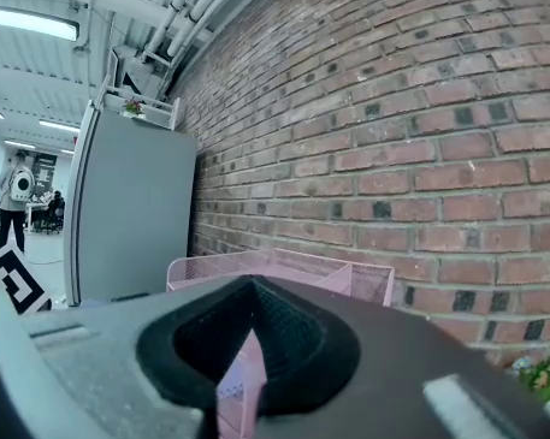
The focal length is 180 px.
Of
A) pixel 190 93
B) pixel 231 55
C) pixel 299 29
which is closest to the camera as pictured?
pixel 299 29

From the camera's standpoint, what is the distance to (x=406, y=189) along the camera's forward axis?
0.34 metres

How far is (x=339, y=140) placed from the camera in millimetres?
429

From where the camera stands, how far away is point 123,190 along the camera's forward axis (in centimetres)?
59.7

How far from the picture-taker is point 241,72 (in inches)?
28.20

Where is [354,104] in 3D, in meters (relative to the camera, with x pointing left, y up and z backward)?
(-0.213, 0.285, -0.395)

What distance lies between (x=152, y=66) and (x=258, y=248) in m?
2.15

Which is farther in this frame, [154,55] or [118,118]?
[154,55]

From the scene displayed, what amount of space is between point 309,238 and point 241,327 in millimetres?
406

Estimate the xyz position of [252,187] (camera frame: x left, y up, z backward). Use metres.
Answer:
(0.082, 0.116, -0.646)

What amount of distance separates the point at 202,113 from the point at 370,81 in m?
1.00

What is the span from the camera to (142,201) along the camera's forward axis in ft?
2.19

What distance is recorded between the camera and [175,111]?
1.14 m

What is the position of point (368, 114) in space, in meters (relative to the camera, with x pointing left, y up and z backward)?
(-0.235, 0.241, -0.374)

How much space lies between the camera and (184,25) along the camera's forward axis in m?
0.79

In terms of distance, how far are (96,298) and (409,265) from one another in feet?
3.41

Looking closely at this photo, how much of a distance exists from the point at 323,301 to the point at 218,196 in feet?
2.54

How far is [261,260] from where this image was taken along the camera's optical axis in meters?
0.51

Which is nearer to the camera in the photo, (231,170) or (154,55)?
(231,170)

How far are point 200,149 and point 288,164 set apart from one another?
0.69 meters

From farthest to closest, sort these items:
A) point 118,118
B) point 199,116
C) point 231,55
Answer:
point 199,116 → point 231,55 → point 118,118

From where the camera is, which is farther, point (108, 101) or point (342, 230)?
point (108, 101)

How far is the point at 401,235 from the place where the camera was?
34.9 centimetres
